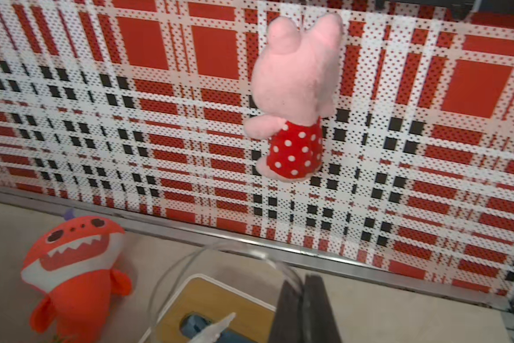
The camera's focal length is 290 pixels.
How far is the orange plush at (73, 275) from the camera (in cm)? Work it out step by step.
Real size ≈ 13.8 cm
Opposite edges: (33, 246), (109, 301)
Size in pixels = √((109 - 33)² + (301 - 246)²) = 94 px
Distance from the camera = focal length × real size / size in pixels = 290 × 13.8 / 94 = 42.6 cm
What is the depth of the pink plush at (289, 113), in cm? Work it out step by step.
Real size ≈ 17.1 cm
Opposite edges: (279, 180), (302, 32)
Size in pixels = √((302 - 279)² + (180 - 32)²) = 150 px
Distance from the camera = focal length × real size / size in pixels = 290 × 17.1 / 150 = 33.1 cm
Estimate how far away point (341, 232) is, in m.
0.581
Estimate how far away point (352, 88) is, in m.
0.425
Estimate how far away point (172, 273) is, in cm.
51.3
